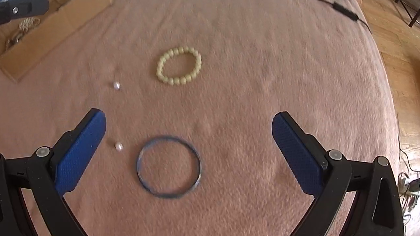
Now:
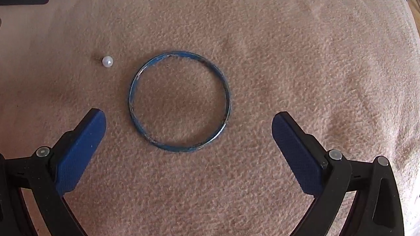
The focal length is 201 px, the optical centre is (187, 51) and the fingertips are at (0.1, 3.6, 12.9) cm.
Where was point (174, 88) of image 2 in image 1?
[165, 161]
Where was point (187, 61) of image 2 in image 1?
[171, 143]
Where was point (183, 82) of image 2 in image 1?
[169, 157]
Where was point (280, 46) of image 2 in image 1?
[235, 123]
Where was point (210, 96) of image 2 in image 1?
[188, 163]
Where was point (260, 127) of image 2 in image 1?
[222, 179]
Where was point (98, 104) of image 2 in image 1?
[117, 173]
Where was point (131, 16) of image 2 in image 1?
[129, 112]
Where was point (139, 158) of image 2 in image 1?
[148, 203]
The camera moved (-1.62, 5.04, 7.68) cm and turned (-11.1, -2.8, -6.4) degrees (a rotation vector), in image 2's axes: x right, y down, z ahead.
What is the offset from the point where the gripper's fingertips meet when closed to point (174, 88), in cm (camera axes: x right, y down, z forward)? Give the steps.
Same point in image 1: (165, 161)
Lens distortion: too large to triangulate
Estimated depth ~ 13.6 cm
Right of the camera = (x - centre x) * depth / focal length = (174 - 187) * 13.6 / 201 = -0.9 cm
Down from the camera = (y - centre y) * depth / focal length = (88 - 51) * 13.6 / 201 = 2.5 cm
Offset = (right, down, depth) - fingertips = (-0.9, 2.5, 13.6) - (0.1, 3.6, 12.9) = (-1.0, -1.1, 0.7) cm
Would the fingertips close on that exact spot? maybe
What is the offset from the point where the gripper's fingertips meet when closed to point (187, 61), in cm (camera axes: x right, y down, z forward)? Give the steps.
Same point in image 1: (171, 143)
Lens distortion: too large to triangulate
Estimated depth ~ 14.6 cm
Right of the camera = (x - centre x) * depth / focal length = (187 - 187) * 14.6 / 201 = 0.0 cm
Down from the camera = (y - centre y) * depth / focal length = (61 - 51) * 14.6 / 201 = 0.7 cm
Offset = (right, down, depth) - fingertips = (0.0, 0.7, 14.6) - (0.1, 3.6, 12.9) = (-0.1, -2.9, 1.7) cm
Would the fingertips close on that exact spot? no
